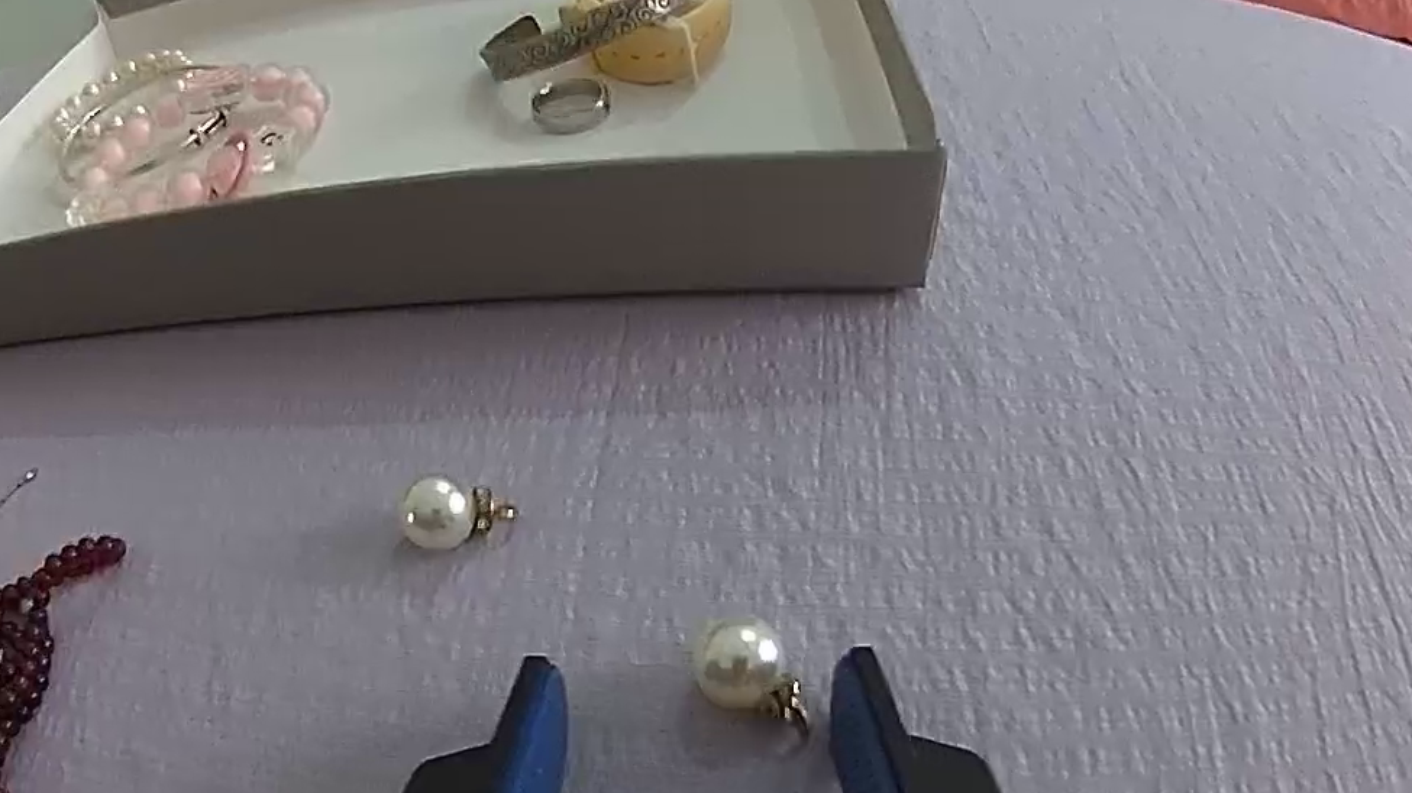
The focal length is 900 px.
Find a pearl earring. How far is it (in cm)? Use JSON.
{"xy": [739, 653], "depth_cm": 12.4}
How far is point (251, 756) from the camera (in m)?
0.124
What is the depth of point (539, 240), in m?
0.173
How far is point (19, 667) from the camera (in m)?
0.126
